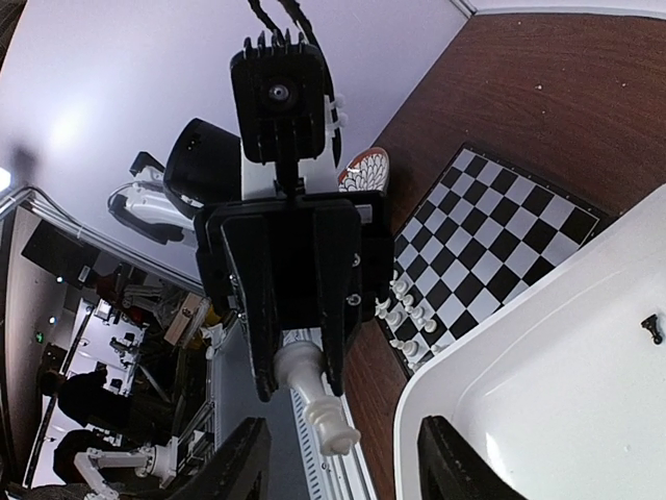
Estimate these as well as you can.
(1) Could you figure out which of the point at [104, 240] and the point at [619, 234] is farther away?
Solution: the point at [104, 240]
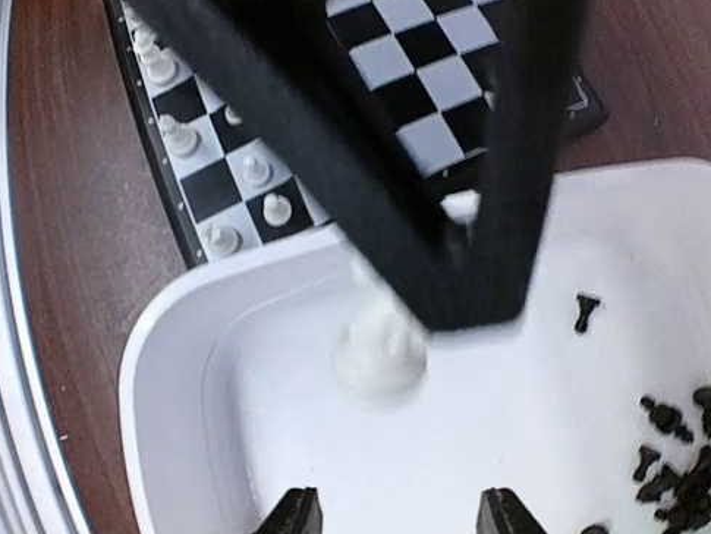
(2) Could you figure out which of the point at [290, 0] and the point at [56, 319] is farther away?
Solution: the point at [56, 319]
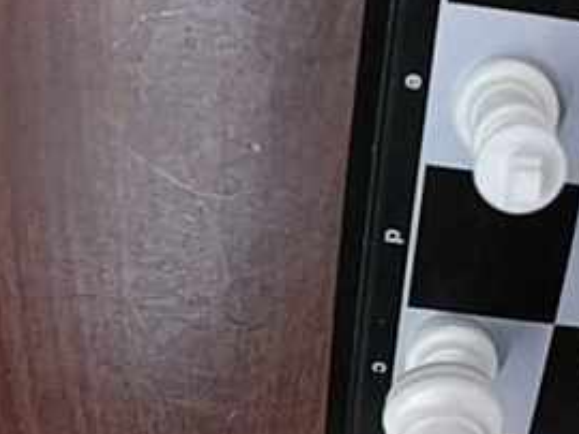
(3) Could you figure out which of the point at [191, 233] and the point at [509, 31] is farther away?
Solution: the point at [191, 233]
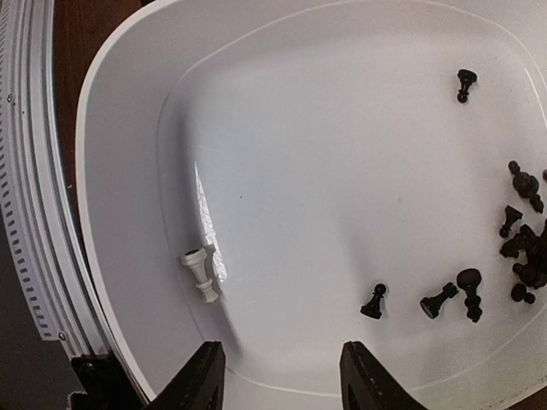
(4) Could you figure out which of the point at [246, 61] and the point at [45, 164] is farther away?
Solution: the point at [45, 164]
